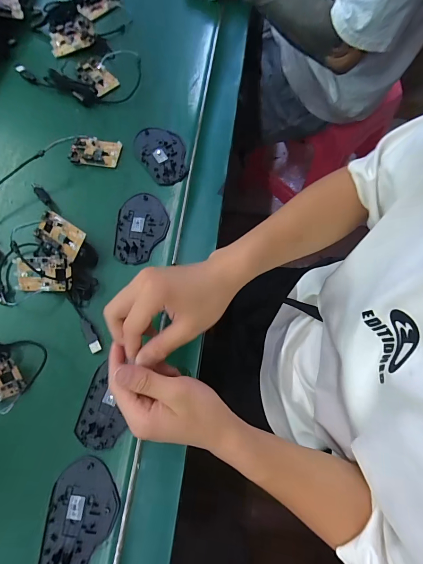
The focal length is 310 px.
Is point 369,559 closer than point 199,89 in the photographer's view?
Yes

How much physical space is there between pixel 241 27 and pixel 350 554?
2.627 feet

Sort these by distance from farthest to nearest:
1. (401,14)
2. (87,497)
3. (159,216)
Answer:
(401,14)
(159,216)
(87,497)

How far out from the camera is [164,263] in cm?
43.0

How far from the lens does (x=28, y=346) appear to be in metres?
0.404

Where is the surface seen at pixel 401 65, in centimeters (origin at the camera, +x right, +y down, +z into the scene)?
(42.5, -48.1, 69.3)

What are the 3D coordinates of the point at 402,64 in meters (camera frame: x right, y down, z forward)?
(0.425, -0.482, 0.690)

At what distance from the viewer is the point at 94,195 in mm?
489

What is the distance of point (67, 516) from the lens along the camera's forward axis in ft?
1.104

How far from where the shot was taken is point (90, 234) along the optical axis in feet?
1.547

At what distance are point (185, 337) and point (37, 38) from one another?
0.688 meters

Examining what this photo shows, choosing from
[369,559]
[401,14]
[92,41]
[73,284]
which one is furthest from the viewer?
[92,41]

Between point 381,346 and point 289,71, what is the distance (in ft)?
2.307

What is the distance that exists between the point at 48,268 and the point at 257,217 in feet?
3.290

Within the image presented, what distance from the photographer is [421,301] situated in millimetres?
256

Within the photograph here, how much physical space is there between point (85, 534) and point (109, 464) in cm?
6.9

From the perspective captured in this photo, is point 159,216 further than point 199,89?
No

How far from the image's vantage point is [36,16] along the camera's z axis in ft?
2.047

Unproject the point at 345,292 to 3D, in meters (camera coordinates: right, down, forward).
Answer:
(0.164, 0.012, 0.380)

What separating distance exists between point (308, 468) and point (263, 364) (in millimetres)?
231

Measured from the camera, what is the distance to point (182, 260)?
0.440 metres

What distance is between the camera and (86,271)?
42.4 centimetres

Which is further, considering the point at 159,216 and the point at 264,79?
the point at 264,79
